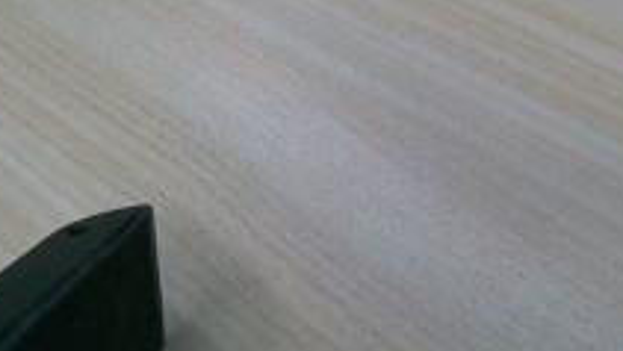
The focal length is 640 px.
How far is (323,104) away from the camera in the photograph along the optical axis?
11.9 cm

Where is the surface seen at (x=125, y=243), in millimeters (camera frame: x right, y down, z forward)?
(-20, 8, 74)

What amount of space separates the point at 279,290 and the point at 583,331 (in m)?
0.048

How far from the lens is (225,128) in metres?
0.119

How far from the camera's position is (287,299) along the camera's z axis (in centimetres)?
10.3

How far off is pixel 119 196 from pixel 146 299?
0.125ft

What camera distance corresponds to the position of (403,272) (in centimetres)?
10.2

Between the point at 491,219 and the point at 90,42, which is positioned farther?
the point at 90,42

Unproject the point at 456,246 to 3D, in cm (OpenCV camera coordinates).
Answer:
(2.4, 1.2, 10.3)

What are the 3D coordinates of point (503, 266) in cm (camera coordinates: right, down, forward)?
(3.1, 1.5, 10.1)

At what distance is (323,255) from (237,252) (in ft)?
0.046

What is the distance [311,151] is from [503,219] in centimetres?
3.5

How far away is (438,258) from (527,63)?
4.4 centimetres

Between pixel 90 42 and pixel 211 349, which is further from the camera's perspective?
pixel 90 42

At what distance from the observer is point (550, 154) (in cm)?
10.9

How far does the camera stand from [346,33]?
0.127 metres

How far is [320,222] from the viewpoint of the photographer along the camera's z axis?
0.108 metres

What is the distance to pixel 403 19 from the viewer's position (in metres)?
0.127

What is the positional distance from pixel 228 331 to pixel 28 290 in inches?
1.74

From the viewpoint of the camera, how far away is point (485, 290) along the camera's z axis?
0.099 m
